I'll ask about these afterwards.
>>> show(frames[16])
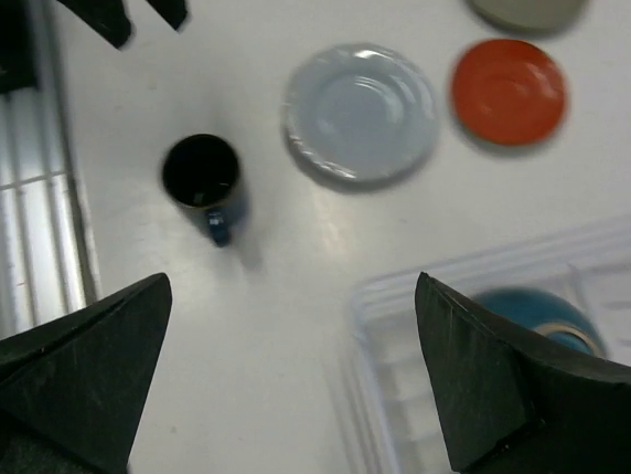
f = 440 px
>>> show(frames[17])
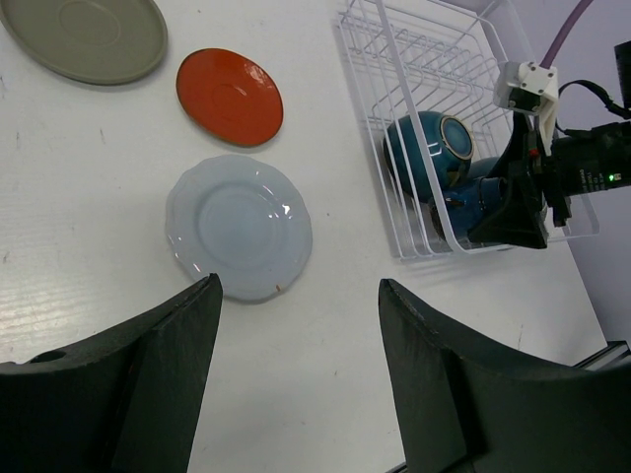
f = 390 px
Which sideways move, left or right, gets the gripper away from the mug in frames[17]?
Left.

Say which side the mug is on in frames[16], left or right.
Left.

